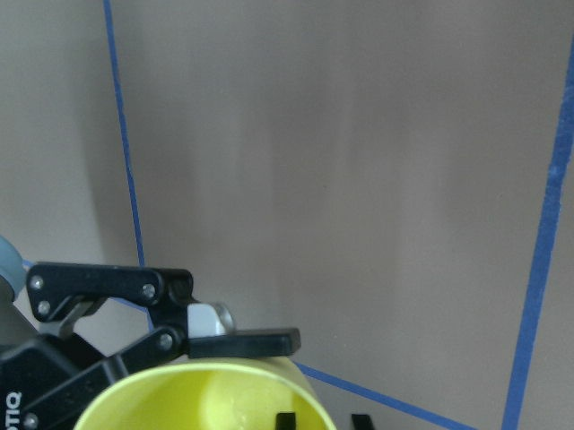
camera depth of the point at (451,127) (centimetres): 27
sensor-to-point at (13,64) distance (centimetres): 53
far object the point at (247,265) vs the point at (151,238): point at (151,238)
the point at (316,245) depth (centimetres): 35
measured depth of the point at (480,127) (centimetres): 26
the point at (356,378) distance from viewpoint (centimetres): 37
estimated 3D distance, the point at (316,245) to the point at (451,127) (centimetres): 14
